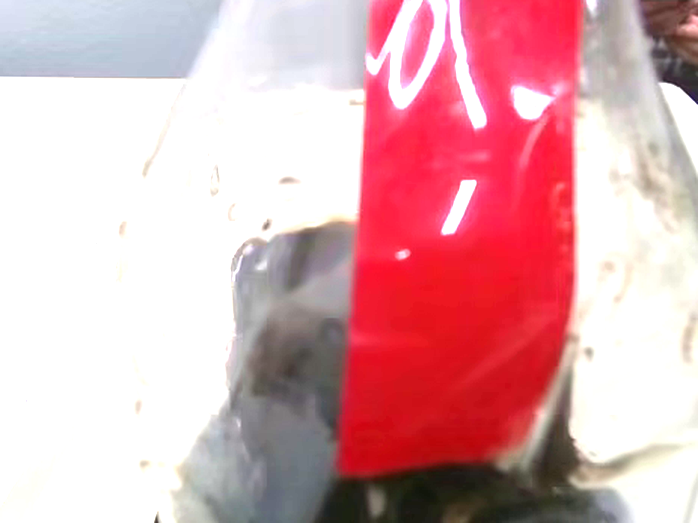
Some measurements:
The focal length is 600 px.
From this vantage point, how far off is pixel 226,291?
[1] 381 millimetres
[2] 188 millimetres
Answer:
2
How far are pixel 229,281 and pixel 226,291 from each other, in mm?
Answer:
6 millimetres
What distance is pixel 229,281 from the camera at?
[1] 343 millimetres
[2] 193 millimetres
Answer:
2
